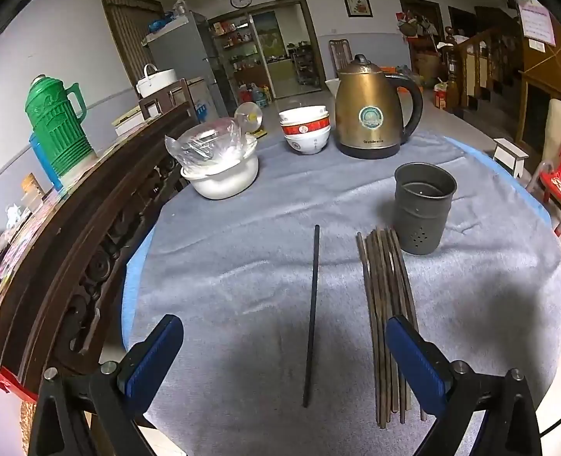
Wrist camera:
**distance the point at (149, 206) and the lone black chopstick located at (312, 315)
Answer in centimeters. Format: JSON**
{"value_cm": 41.7}

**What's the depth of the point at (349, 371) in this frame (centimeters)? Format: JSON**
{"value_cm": 20.9}

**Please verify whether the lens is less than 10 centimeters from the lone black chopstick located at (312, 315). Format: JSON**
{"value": false}

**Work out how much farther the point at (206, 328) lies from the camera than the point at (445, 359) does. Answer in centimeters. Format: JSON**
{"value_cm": 22.7}

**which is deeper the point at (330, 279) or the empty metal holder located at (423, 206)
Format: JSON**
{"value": "point at (330, 279)"}

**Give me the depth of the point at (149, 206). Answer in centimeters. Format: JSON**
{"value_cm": 47.2}

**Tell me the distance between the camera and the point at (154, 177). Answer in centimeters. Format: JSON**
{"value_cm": 49.1}

